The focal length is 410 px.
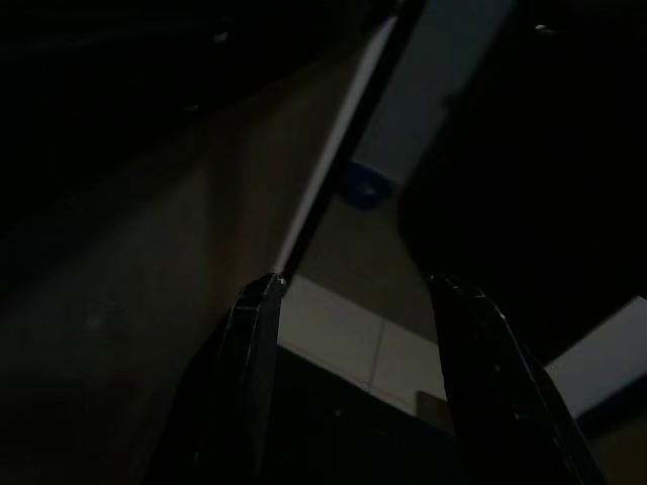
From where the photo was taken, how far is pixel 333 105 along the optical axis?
2.594 feet

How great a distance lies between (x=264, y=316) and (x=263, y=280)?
15 millimetres

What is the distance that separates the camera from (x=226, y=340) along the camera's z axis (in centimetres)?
8.1

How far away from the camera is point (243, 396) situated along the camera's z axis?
71mm

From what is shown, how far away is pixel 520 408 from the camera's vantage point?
6.7 centimetres

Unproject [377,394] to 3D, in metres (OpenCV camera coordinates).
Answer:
(0.133, 0.390, 1.019)

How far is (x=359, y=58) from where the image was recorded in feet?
2.592

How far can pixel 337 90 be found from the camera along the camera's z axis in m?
0.755

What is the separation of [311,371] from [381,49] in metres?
0.735

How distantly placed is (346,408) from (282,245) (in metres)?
0.410

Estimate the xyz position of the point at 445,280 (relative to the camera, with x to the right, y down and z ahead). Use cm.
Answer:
(3.0, 1.1, 10.2)

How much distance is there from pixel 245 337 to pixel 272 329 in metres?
0.015

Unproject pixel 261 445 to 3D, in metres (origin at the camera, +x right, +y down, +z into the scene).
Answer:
(-0.012, 0.041, 0.081)

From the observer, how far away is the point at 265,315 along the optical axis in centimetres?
9.0

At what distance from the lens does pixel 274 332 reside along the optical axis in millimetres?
99

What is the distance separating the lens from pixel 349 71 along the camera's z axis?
0.774 metres
